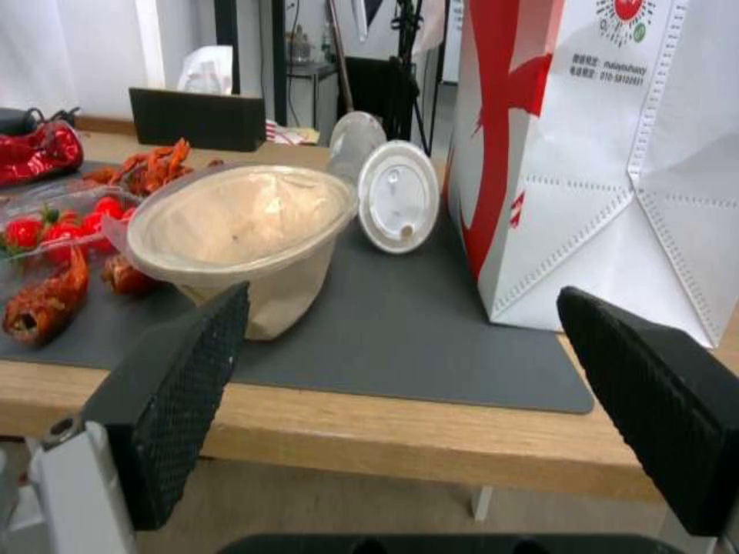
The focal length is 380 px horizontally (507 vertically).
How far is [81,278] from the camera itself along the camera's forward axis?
29.6 centimetres

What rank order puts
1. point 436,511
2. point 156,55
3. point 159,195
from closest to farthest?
point 159,195, point 156,55, point 436,511

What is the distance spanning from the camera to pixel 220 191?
0.344 metres

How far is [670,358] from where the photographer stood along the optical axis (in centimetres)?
8.1

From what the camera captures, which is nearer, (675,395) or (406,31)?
(675,395)

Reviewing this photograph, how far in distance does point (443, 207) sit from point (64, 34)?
826 millimetres

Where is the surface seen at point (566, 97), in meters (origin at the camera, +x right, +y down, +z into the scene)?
(0.136, -0.095, 0.261)

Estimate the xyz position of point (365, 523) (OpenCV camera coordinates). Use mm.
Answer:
(-17, 527, 1070)

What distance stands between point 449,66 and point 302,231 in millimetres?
2361

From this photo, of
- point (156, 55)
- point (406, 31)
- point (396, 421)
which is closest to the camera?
point (396, 421)

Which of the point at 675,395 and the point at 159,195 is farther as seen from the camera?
the point at 159,195

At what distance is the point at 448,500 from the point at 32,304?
113.4 cm

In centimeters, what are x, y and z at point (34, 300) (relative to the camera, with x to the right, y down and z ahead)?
(-22.8, 1.1, 25.2)

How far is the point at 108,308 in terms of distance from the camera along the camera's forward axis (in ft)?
0.977

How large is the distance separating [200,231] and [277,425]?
15.6cm

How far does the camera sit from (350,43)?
2.552 meters

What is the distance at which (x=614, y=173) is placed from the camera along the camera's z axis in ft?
0.914

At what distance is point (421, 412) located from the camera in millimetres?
238

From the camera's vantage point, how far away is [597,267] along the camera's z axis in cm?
30.0

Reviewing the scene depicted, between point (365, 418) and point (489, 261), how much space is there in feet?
0.526

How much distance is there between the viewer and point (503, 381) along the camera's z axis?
26.6cm

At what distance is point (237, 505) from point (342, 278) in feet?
3.041

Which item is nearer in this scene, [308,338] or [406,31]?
[308,338]
